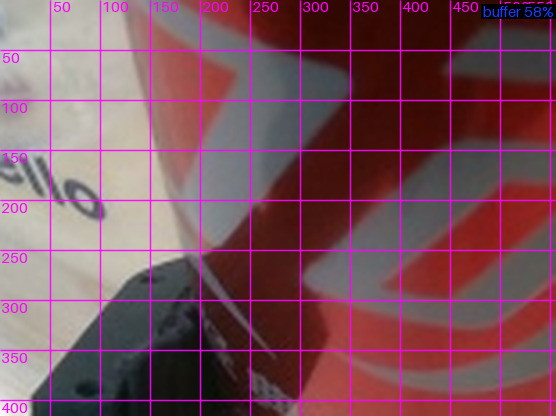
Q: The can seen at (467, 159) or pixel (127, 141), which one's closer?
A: can seen at (467, 159)
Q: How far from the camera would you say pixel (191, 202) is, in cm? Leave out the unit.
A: 6.5
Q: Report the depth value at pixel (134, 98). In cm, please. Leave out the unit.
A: 18.6
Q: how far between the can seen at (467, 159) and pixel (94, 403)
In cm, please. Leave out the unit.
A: 4.0
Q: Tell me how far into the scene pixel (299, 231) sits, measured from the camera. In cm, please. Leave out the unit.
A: 5.6
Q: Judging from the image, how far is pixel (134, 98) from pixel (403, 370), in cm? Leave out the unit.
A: 13.7
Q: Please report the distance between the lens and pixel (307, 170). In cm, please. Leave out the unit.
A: 5.2
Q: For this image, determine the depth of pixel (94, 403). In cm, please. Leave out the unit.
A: 6.8
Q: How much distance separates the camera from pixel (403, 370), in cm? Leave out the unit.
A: 6.2
